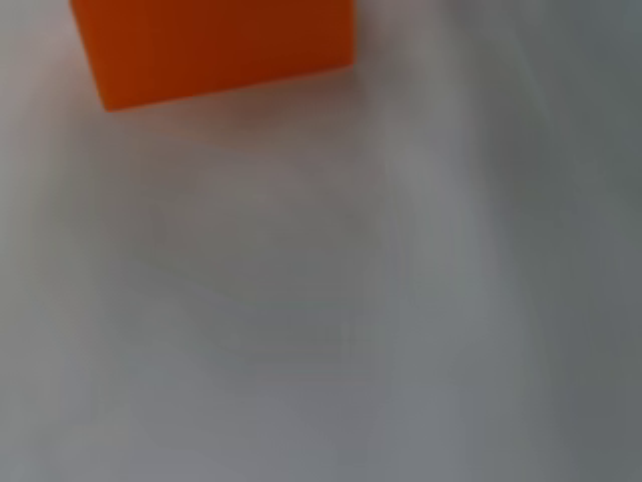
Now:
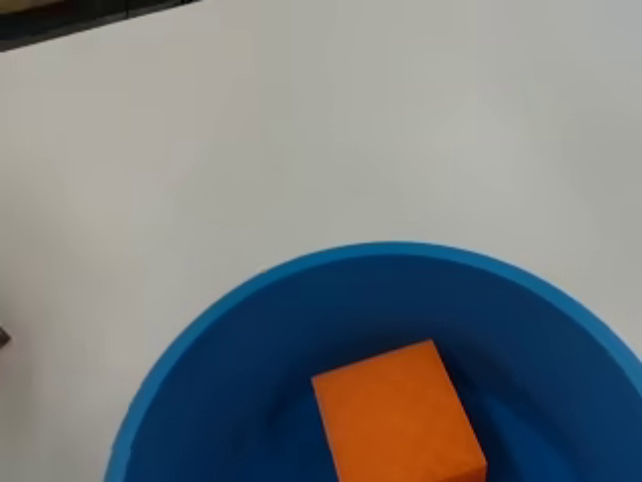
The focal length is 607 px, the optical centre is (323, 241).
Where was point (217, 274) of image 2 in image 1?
out of view
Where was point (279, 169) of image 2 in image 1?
out of view
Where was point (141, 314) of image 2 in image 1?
out of view
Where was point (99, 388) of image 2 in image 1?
out of view
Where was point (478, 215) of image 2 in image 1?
out of view
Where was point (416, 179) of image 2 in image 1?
out of view
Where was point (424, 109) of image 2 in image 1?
out of view
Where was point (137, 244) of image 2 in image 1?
out of view
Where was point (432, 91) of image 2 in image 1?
out of view
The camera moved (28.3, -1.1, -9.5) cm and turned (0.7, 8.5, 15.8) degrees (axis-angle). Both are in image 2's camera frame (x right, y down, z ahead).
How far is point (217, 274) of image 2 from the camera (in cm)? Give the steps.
Same point in image 1: out of view, so can't triangulate
Estimated depth ~ 37.6 cm
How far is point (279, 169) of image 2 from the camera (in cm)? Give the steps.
Same point in image 1: out of view, so can't triangulate
Estimated depth ~ 43.6 cm
